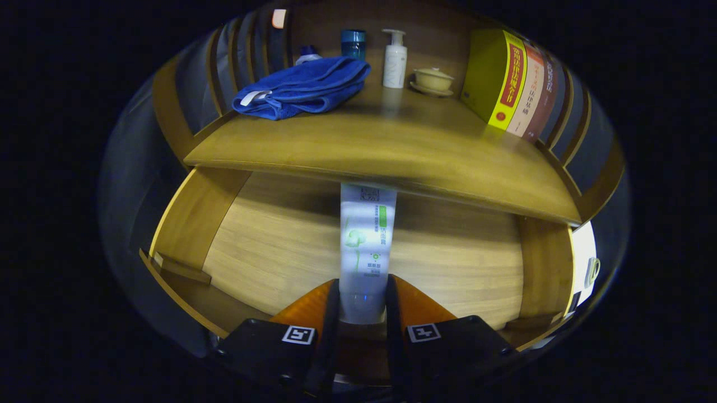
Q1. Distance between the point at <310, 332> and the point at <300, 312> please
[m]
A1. 0.027

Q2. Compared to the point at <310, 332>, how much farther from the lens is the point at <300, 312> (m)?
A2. 0.023

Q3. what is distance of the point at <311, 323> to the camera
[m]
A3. 0.074

